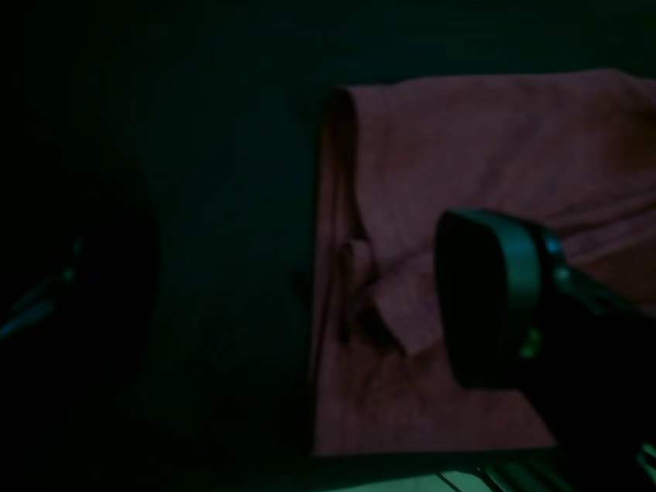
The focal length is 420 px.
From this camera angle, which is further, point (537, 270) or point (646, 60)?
point (646, 60)

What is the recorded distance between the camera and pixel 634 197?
0.234m

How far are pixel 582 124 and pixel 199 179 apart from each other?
19.5 cm

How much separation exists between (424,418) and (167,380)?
12.6cm

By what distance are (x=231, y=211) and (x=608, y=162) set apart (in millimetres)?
197

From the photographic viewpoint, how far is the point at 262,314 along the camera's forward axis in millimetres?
195

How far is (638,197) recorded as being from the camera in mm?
235

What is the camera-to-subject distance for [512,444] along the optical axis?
222 millimetres

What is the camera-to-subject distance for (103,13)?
0.175m

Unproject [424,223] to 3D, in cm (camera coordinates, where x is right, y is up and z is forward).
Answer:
(4.6, 1.1, 20.7)

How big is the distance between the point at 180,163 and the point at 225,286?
59 millimetres

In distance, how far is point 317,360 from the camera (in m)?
0.200

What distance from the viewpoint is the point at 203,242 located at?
18.8cm

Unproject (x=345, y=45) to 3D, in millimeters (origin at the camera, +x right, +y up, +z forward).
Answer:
(8, 92, 196)

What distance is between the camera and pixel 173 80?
0.182 m

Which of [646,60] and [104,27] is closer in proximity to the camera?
[104,27]

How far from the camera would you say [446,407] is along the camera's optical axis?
0.211 meters

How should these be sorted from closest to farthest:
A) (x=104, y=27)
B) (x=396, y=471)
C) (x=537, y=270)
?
(x=537, y=270)
(x=104, y=27)
(x=396, y=471)

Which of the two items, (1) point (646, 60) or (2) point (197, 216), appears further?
(1) point (646, 60)

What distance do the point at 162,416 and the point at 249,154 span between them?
5.01 inches

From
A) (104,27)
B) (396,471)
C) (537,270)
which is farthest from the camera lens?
(396,471)

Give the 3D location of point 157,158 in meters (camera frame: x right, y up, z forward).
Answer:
(-0.075, 0.039, 0.182)
